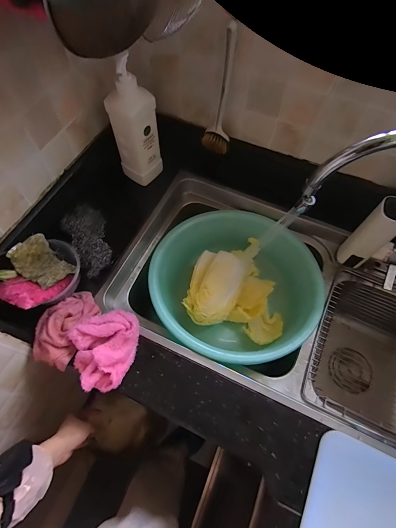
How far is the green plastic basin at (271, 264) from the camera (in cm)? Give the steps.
Edge pixels: (148, 287), (324, 287)
Real size across the line of sight: about 41.7 cm
Size in pixels = 324 - 148 = 176 px
Focal length: about 290 px
Distance = focal length * real size / size in pixels = 290 * 41.7 / 176 = 68.7 cm
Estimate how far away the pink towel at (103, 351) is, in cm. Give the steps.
Edge pixels: (104, 313), (104, 393)
Real size across the line of sight: about 14.8 cm
Size in pixels = 393 - 313 = 80 px
Distance = focal length * real size / size in pixels = 290 * 14.8 / 80 = 53.6 cm
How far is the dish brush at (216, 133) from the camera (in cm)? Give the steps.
Edge pixels: (237, 20), (208, 150)
Real size across the line of sight: about 26.2 cm
Size in pixels = sqrt((237 - 208)^2 + (150 - 20)^2) = 133 px
Distance = focal length * real size / size in pixels = 290 * 26.2 / 133 = 57.1 cm
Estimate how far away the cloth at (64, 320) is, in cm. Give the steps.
Edge pixels: (86, 291), (43, 362)
Real size across the line of sight: about 15.9 cm
Size in pixels = sqrt((86 - 43)^2 + (362 - 291)^2) = 83 px
Distance = focal length * real size / size in pixels = 290 * 15.9 / 83 = 55.6 cm
